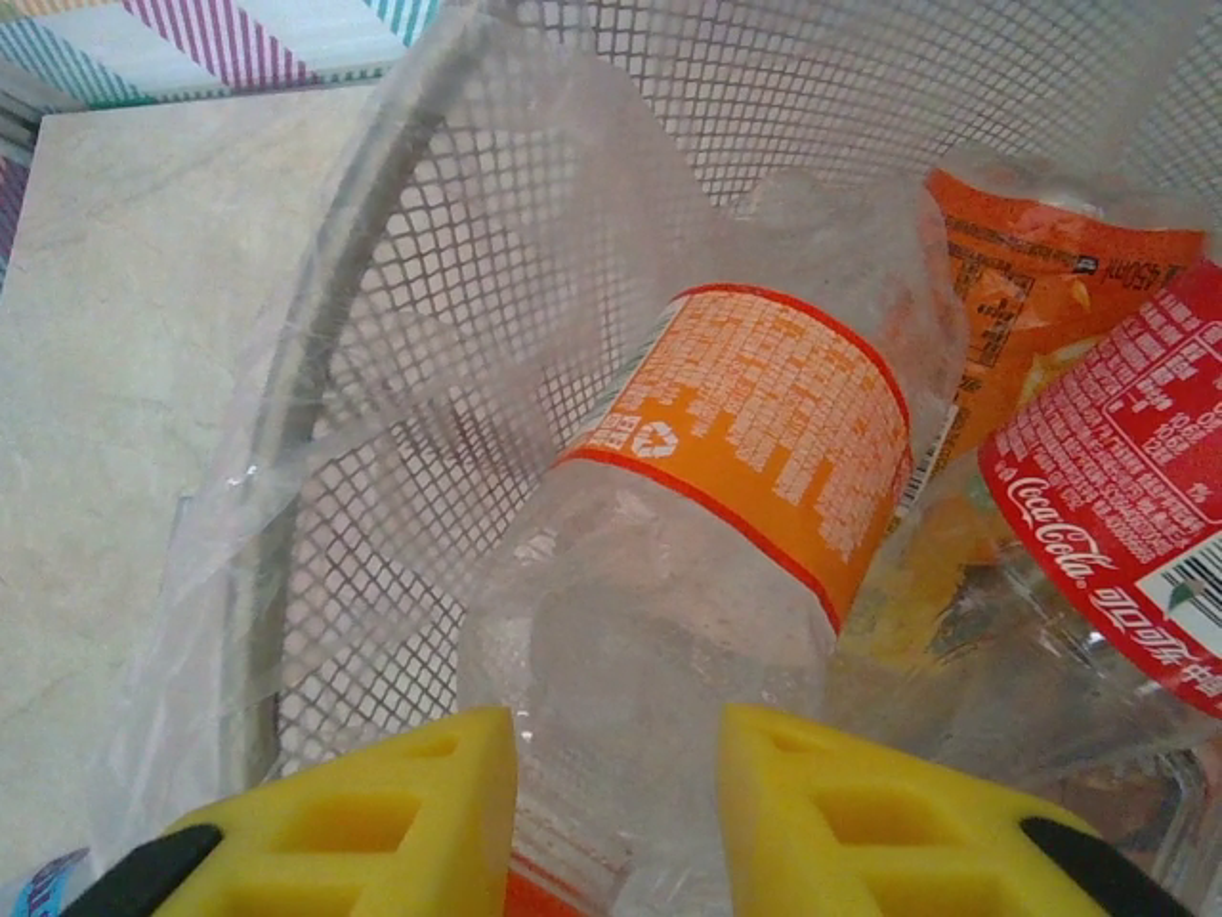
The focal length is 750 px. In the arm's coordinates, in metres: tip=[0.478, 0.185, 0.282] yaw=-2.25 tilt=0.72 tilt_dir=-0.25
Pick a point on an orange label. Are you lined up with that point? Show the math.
Orange label: pixel (745, 459)
Where the gripper would land if it went straight down: (815, 642)
Offset right in the image ~ 0.015 m, ignoring height (the point only appears left of the landing spot because of the viewpoint)
Offset up in the image ~ 0.037 m
Image right, in the arm's axes = (cos(yaw), sin(yaw)) = (cos(-2.25), sin(-2.25)) = (-0.628, -0.778)
Image up, in the arm's axes = (-sin(yaw), cos(yaw)) = (0.778, -0.628)
Move = offset right * image right + offset up * image up = 0.015 * (-0.628, -0.778) + 0.037 * (0.778, -0.628) = (0.019, -0.035) m
New position = tip + move = (0.478, 0.185) + (0.019, -0.035) = (0.497, 0.150) m
Distance to move = sqrt(0.019**2 + (-0.035)**2) = 0.040 m
Lined up (within 0.02 m)? 0.040 >= 0.02, so no
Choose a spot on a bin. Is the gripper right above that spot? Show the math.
Bin: pixel (440, 363)
Where the gripper would land if it went straight down: (815, 642)
Offset right in the image ~ -0.031 m
Offset up in the image ~ 0.055 m
Image right, in the arm's axes = (cos(yaw), sin(yaw)) = (cos(-2.25), sin(-2.25)) = (-0.628, -0.778)
Image up, in the arm's axes = (-sin(yaw), cos(yaw)) = (0.778, -0.628)
Move = offset right * image right + offset up * image up = -0.031 * (-0.628, -0.778) + 0.055 * (0.778, -0.628) = (0.062, -0.010) m
New position = tip + move = (0.478, 0.185) + (0.062, -0.010) = (0.540, 0.175) m
Distance to move = sqrt(0.062**2 + (-0.010)**2) = 0.063 m
Lined up (within 0.02 m)? 0.063 >= 0.02, so no
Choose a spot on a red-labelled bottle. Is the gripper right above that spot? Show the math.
Red-labelled bottle: pixel (1129, 516)
Where the gripper would land if it went straight down: (815, 642)
Offset right in the image ~ 0.067 m
Offset up in the image ~ 0.028 m
Image right, in the arm's axes = (cos(yaw), sin(yaw)) = (cos(-2.25), sin(-2.25)) = (-0.628, -0.778)
Image up, in the arm's axes = (-sin(yaw), cos(yaw)) = (0.778, -0.628)
Move = offset right * image right + offset up * image up = 0.067 * (-0.628, -0.778) + 0.028 * (0.778, -0.628) = (-0.020, -0.070) m
New position = tip + move = (0.478, 0.185) + (-0.020, -0.070) = (0.458, 0.115) m
Distance to move = sqrt((-0.020)**2 + (-0.070)**2) = 0.073 m
Lined up (within 0.02 m)? 0.073 >= 0.02, so no
